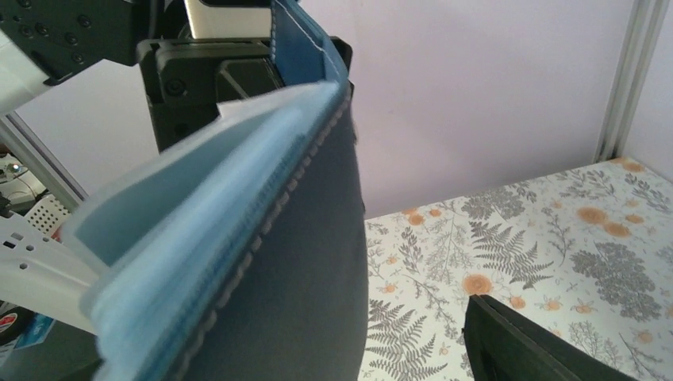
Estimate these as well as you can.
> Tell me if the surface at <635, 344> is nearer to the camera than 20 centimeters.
No.
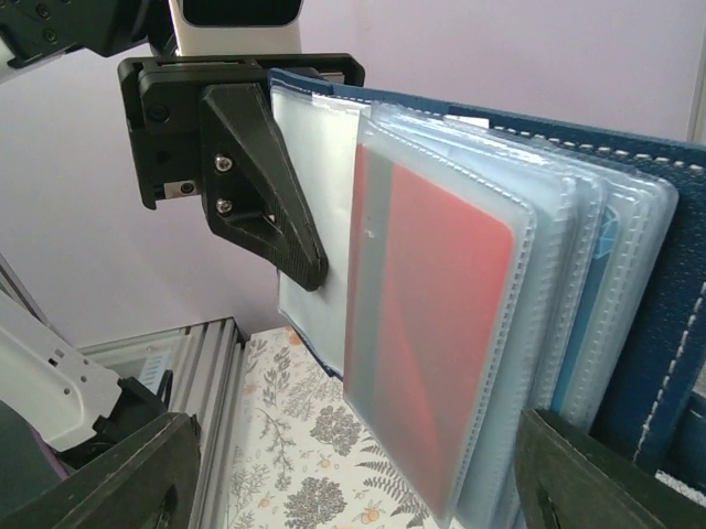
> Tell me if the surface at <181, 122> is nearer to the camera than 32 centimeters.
Yes.
